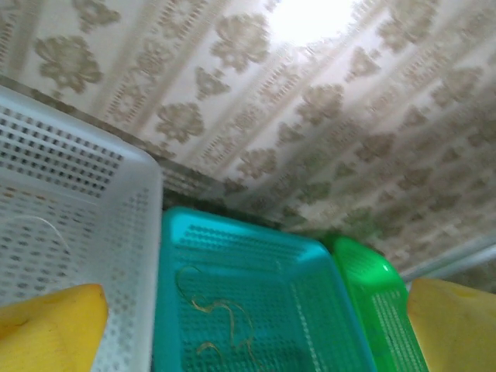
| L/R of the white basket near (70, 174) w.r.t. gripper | left |
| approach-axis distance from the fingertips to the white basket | 28.8 cm |
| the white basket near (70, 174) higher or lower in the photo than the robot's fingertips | higher |
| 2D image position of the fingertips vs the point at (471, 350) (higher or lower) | higher |
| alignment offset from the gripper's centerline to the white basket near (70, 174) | left 23.8 cm and down 8.5 cm |
